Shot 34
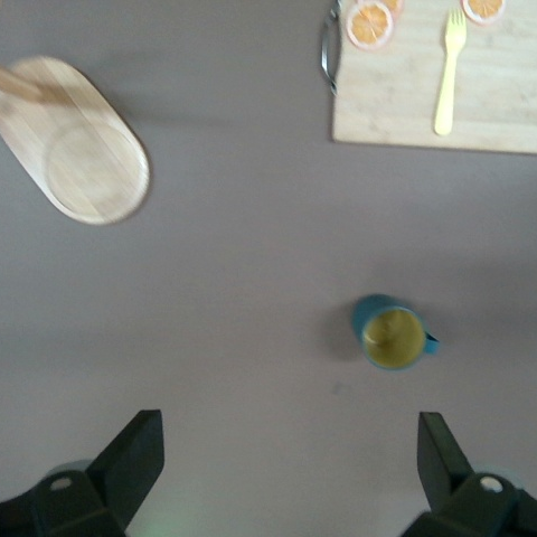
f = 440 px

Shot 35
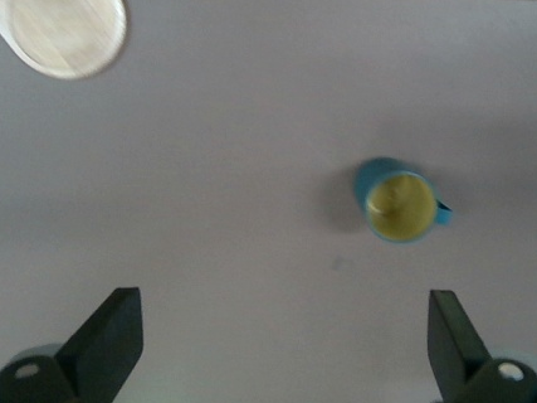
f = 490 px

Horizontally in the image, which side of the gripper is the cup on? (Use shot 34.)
right
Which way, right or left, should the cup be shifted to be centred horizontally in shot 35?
left
